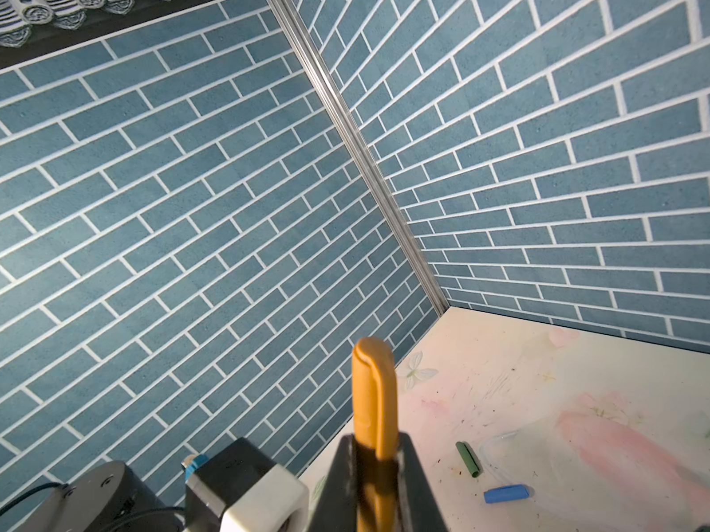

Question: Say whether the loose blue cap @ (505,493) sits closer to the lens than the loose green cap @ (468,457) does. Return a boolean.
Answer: True

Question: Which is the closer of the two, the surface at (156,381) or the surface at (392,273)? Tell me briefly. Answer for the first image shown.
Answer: The nearer one is the surface at (156,381).

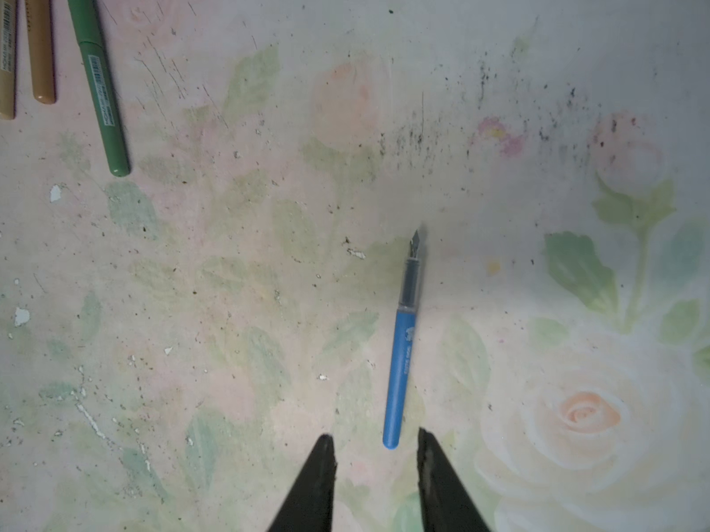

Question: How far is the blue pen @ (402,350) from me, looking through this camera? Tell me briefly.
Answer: Maybe 17.6 centimeters.

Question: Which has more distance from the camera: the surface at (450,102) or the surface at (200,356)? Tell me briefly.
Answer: The surface at (200,356) is farther.

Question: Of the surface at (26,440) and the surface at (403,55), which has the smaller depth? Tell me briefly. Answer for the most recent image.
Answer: Pretty sure it's the surface at (403,55).

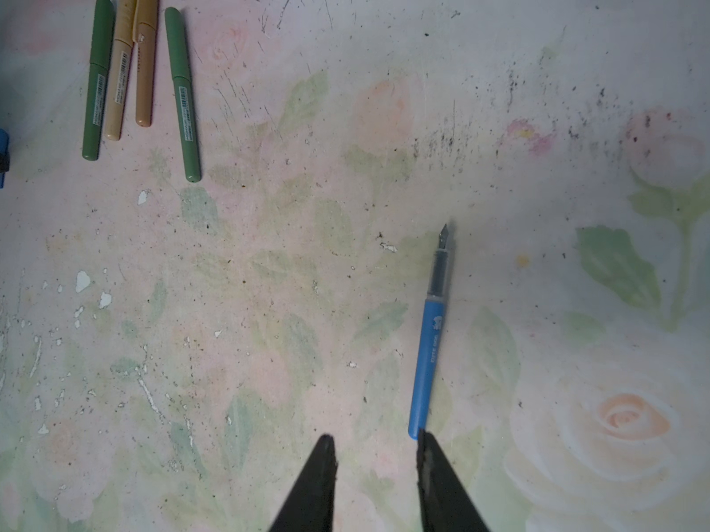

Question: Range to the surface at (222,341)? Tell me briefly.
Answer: Depth: 24.0 centimeters.

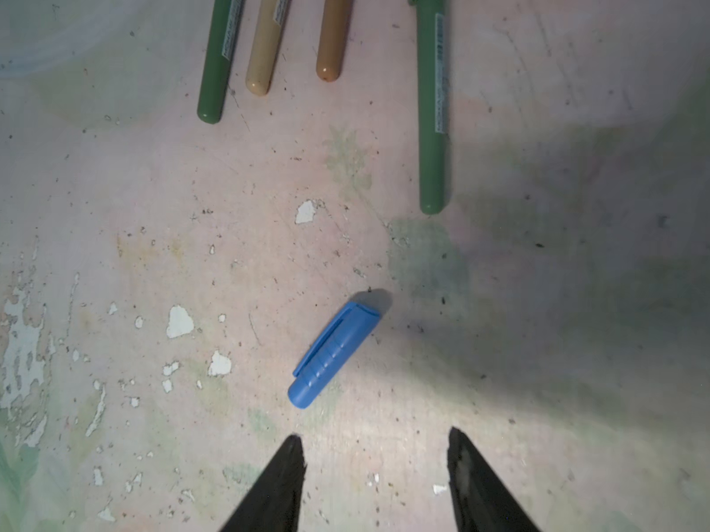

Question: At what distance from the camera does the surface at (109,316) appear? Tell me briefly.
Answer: Roughly 20.0 centimeters from the viewpoint.

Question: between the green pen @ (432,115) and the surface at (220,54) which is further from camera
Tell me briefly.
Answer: The surface at (220,54) is deeper.

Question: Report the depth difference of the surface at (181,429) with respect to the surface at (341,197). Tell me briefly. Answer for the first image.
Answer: Around -14.9 centimeters, I think.

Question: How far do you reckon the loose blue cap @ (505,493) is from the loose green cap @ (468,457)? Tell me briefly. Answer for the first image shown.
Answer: I get 7.5 centimeters.

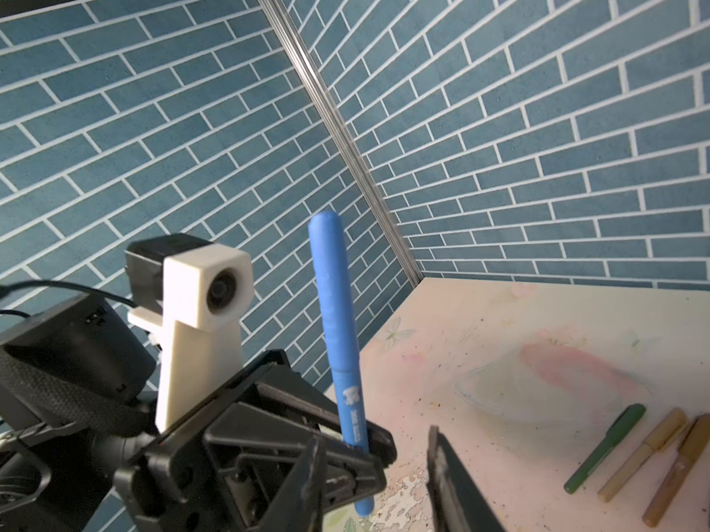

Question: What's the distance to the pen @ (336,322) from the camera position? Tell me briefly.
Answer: The depth is 10.6 centimeters.

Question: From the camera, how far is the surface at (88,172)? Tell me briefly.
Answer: Somewhere near 55.3 centimeters.

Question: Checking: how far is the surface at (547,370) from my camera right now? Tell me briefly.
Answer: 45.8 centimeters or so.

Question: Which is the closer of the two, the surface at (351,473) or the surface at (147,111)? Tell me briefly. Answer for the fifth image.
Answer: The surface at (351,473) is the nearer one.

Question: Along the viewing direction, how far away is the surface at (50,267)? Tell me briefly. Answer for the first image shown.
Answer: 51.5 centimeters from the camera.

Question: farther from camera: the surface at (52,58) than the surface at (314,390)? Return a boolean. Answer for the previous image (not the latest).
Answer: True

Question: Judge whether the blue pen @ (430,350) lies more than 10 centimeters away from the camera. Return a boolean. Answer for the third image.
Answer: True

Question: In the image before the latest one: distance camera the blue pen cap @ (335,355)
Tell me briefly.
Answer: Maybe 13.7 centimeters.

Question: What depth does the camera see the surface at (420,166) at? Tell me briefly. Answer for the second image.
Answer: It's 18.0 centimeters away.

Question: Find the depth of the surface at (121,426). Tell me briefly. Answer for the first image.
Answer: Around 55.5 centimeters.

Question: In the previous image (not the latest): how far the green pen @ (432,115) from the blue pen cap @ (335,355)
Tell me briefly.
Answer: 10.5 centimeters

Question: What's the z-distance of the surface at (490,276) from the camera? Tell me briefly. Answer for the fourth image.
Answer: It's roughly 12.4 centimeters from the lens.

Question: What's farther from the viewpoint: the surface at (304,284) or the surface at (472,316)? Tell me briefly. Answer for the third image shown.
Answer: Looks like the surface at (304,284).

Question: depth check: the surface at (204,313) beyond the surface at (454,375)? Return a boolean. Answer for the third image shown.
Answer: True

